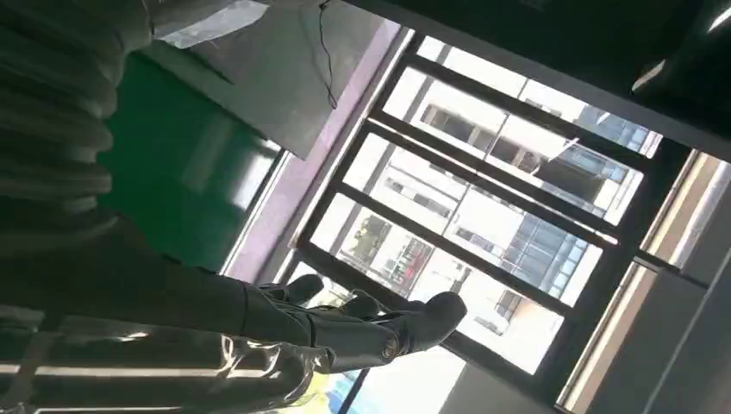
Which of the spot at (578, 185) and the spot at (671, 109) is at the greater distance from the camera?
Depth comparison of the spot at (578, 185) and the spot at (671, 109): the farther is the spot at (578, 185).

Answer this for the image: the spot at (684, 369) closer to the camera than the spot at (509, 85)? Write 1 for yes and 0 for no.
1

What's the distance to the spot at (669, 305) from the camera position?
The camera is separated from the spot at (669, 305) by 1.85m.

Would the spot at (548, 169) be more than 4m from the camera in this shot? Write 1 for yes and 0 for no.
0

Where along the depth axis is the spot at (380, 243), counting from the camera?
The camera is separated from the spot at (380, 243) by 2.49m.

